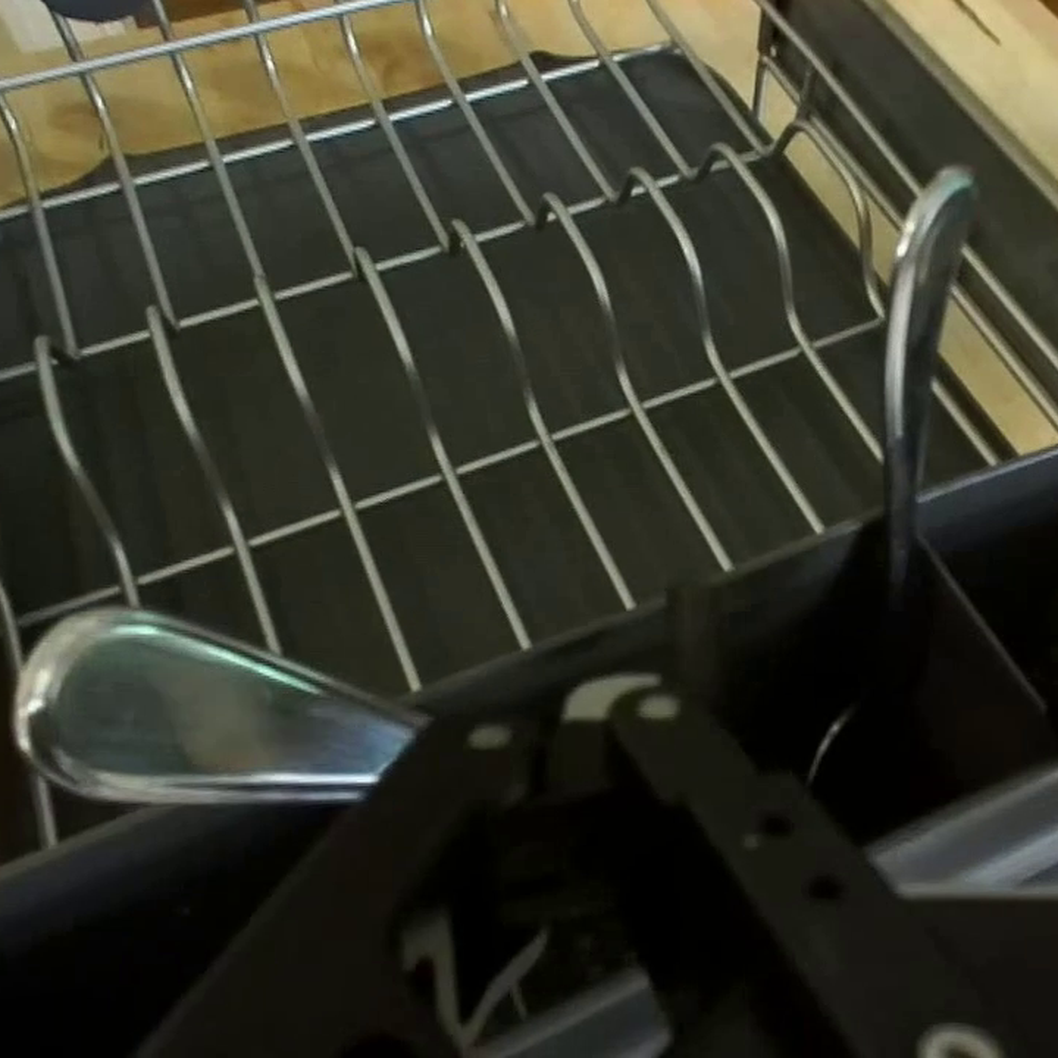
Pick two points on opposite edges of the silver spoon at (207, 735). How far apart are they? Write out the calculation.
Physical span: about 1.9 cm
Edge pixels: (185, 803), (239, 643)
Apparent span = sqrt((239 - 185)^2 + (803 - 643)^2) = 169 px
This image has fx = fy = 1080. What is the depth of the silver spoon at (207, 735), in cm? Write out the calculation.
Distance = focal length * physical span / apparent span = 1080 * 1.9 / 169 = 12.1 cm
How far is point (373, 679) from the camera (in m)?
0.282
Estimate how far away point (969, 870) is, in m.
0.174
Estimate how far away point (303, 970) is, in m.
0.084
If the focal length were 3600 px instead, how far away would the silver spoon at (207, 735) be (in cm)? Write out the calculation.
Distance = focal length * physical span / apparent span = 3600 * 1.9 / 169 = 40.5 cm
